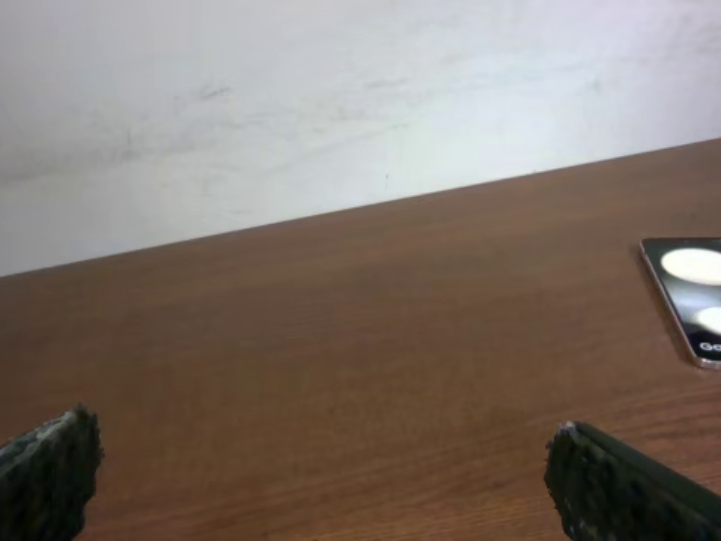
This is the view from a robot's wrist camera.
Query: Under 30 inches from the camera, the surface at (223, 134)? Return a boolean.
Result: True
Query: If I'm looking through this camera, how far away is the surface at (597, 233)? Reply in plain English.
Result: The depth is 19.4 inches.
Query: How distant is the white wall at (304, 104) from the surface at (47, 358)? Reply in plain English.
Result: About 14.6 inches, straight-line.
Query: From where the camera stands, is the white wall at (304, 104) or the surface at (346, 317) closer? Reply in plain English.
Result: Looks like the surface at (346, 317).
Query: Work out how much farther the surface at (47, 358) lies from the camera than the surface at (544, 432) does. Reply in plain English.
Result: My estimate is 5.1 inches.
Query: what depth is the surface at (111, 435) at
Reply in plain English.
Result: Looks like 13.2 inches.
Query: What is the distance between the camera and the surface at (181, 450)? Reply in plain English.
Result: It's roughly 12.5 inches from the lens.
Query: Report the point-to-point distance between the surface at (111, 435) and the surface at (181, 450). Reply in plain English.
Result: Looks like 2.4 inches.
